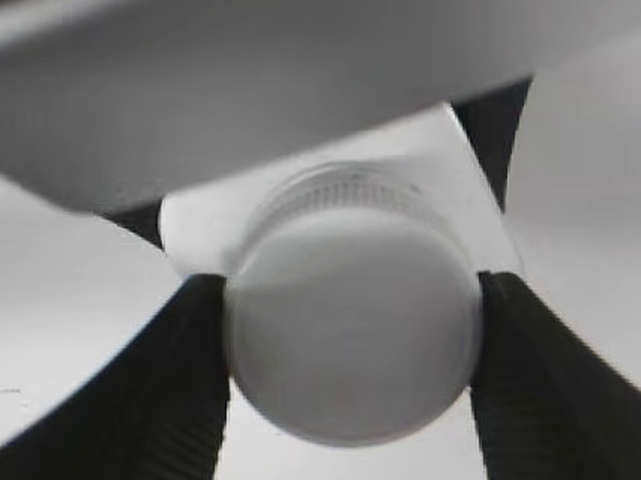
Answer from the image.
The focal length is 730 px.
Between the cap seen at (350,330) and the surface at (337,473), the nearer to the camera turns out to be the cap seen at (350,330).
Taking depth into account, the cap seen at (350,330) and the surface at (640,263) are 16 cm apart.
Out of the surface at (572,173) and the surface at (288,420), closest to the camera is the surface at (288,420).
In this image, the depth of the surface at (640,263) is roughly 24 cm.
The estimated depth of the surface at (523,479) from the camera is 10 cm.
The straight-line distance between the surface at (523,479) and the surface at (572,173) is 15 cm.
